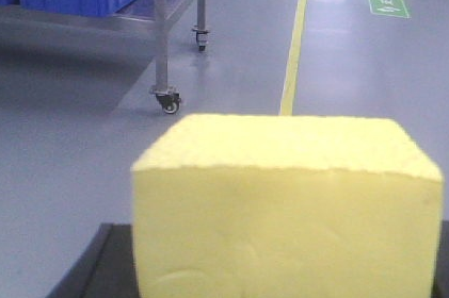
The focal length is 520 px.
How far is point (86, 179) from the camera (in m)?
1.694
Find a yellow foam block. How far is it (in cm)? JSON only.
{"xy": [286, 249], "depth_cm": 8.5}
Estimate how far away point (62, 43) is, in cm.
259.9
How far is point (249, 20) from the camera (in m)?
3.120
